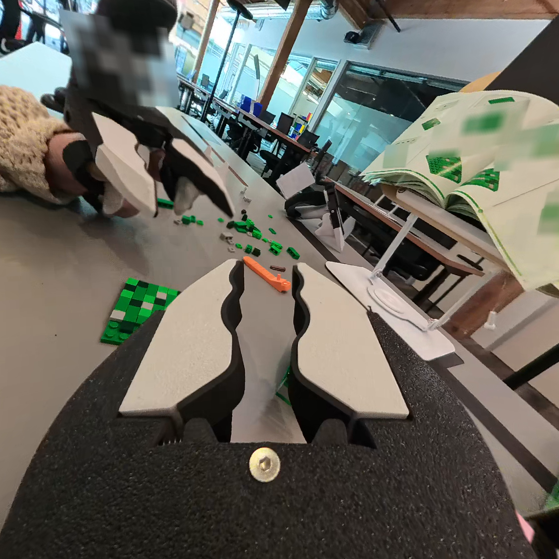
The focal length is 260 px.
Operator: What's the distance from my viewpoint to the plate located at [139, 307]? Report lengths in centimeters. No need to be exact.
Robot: 19
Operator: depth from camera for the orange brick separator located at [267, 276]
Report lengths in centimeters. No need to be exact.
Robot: 33
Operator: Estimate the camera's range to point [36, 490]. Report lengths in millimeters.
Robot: 46
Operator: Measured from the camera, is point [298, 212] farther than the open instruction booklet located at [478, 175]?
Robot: yes
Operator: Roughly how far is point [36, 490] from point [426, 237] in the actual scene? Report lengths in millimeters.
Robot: 2432
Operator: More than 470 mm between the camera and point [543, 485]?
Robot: no
